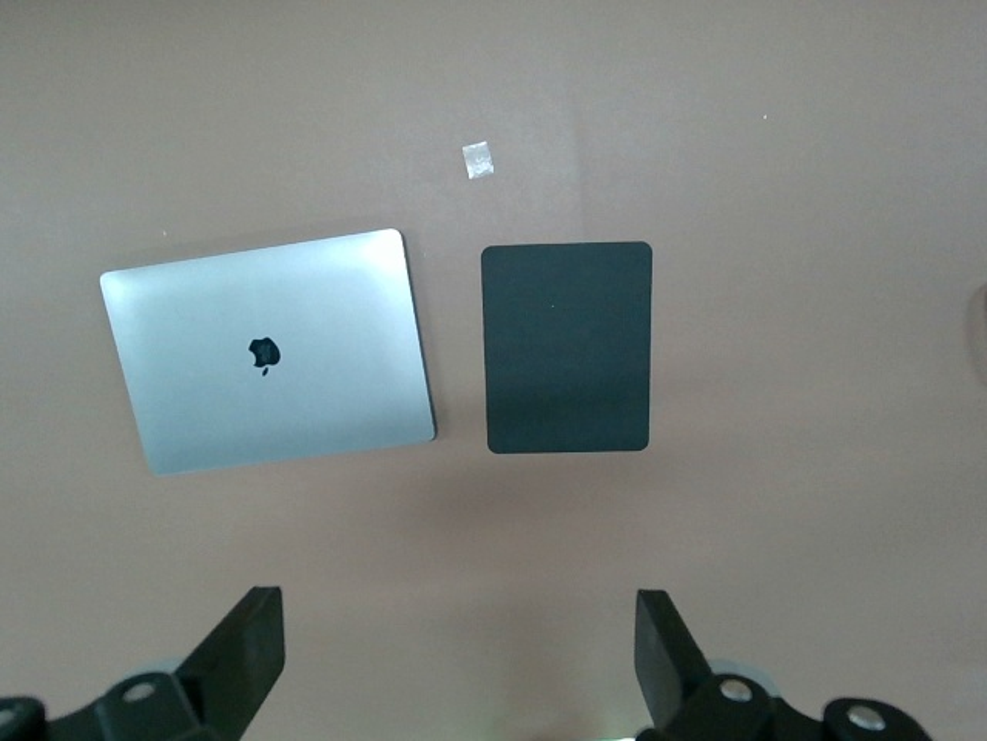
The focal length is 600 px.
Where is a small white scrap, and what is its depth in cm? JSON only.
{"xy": [474, 153], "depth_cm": 55.1}
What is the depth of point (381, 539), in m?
0.635
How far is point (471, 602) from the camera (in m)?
0.646
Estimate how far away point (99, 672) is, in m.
0.684
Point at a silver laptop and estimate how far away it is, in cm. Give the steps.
Position in the image: (275, 354)
Endpoints: (126, 378), (419, 333)
Size in pixels = sqrt((419 - 126)^2 + (378 - 333)^2) = 296 px
Actual size ≈ 30.4 cm
Depth = focal length * actual size / size in pixels = 600 * 30.4 / 296 = 61.6 cm
